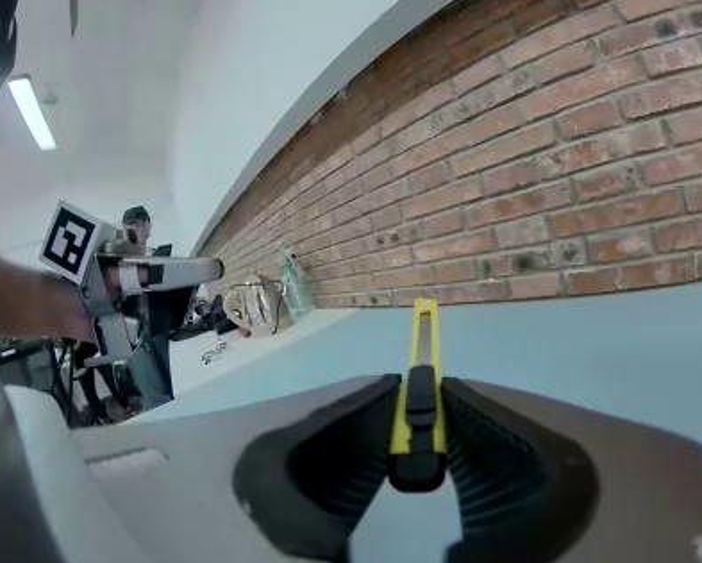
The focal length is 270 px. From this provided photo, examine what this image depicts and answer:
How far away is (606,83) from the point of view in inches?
9.61

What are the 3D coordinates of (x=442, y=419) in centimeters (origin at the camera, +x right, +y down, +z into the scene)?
(3.4, 5.6, 10.0)

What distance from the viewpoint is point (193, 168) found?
1929mm

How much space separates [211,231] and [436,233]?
2.138 m

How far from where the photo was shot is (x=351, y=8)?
1.447 ft

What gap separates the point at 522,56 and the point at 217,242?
8.121 feet

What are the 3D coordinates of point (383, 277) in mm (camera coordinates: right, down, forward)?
(95, -10, 811)

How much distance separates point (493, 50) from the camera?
36.7 centimetres

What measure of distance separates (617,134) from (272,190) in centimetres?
125.3

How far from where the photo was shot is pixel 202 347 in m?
1.079

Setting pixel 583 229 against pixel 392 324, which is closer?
pixel 583 229

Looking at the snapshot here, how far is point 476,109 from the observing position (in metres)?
0.442

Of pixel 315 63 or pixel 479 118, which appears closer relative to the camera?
pixel 479 118

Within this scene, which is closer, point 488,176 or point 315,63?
point 488,176

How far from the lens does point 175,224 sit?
3.384 metres

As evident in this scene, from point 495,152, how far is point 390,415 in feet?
1.726

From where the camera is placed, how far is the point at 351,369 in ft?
1.694

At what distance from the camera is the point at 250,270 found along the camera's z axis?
5.806ft

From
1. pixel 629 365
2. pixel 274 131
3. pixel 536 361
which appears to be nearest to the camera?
pixel 629 365

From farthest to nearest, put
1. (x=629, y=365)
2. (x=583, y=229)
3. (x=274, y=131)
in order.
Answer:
(x=274, y=131) → (x=583, y=229) → (x=629, y=365)

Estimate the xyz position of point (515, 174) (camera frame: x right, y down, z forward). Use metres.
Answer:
(0.307, -0.204, 0.427)

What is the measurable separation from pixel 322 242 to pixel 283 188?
0.337 meters

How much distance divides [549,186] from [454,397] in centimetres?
47.9
